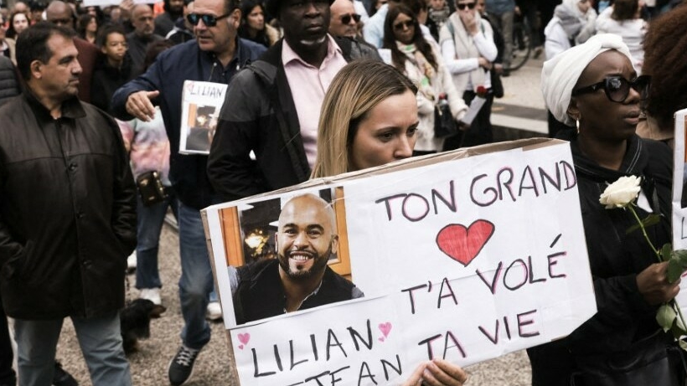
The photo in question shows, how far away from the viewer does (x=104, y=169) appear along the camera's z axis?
13.2 feet

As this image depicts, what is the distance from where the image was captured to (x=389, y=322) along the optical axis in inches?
91.0

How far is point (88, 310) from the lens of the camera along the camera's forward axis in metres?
3.97

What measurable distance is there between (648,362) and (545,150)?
70 centimetres

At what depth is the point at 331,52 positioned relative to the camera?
159 inches

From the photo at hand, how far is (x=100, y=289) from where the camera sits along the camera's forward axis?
4.00m

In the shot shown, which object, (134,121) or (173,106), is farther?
(134,121)

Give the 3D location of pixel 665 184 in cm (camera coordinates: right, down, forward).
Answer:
(96, -2, 284)

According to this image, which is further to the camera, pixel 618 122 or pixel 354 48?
pixel 354 48

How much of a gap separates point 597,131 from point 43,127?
2.30m

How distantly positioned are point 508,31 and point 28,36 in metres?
13.1

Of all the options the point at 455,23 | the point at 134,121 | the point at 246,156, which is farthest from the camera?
the point at 455,23

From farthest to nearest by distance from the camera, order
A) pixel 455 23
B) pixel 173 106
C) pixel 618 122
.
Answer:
pixel 455 23 → pixel 173 106 → pixel 618 122

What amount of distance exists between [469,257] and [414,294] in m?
0.17

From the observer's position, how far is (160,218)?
21.2ft

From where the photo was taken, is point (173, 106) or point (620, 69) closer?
point (620, 69)

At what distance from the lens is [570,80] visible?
2765 mm

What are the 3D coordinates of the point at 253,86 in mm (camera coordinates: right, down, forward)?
(-358, -423, 3802)

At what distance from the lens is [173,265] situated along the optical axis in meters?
7.61

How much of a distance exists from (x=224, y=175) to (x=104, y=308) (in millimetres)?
786

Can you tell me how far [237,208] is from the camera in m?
2.15

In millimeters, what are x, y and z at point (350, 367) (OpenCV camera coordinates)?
(17, 420, 2292)

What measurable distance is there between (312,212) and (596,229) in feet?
3.02
